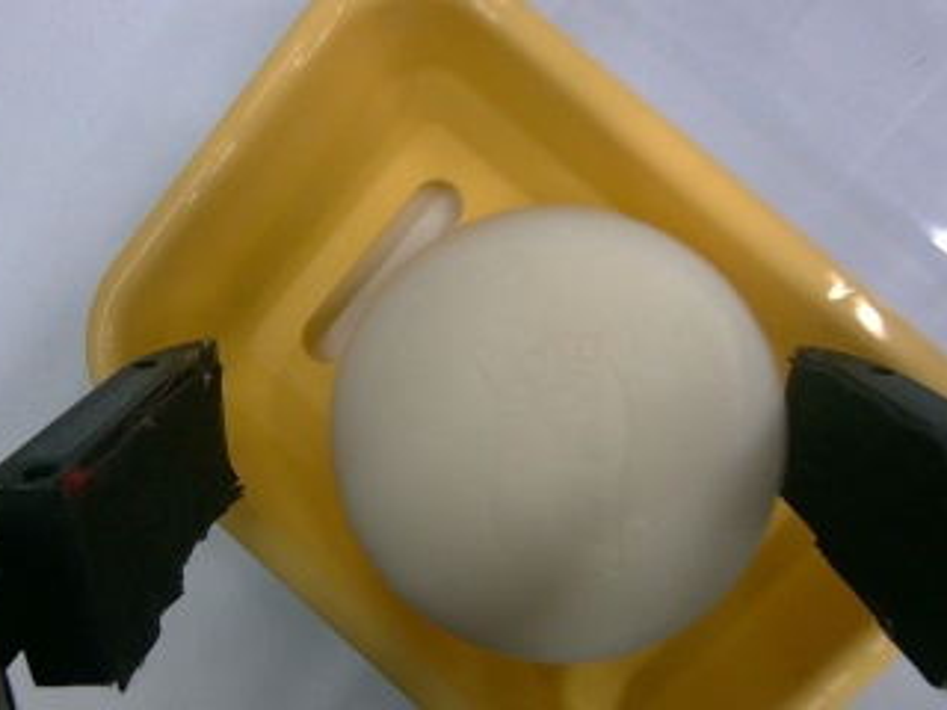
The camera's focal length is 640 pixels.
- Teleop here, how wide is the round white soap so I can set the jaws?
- 0.086 m
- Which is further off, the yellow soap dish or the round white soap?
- the yellow soap dish
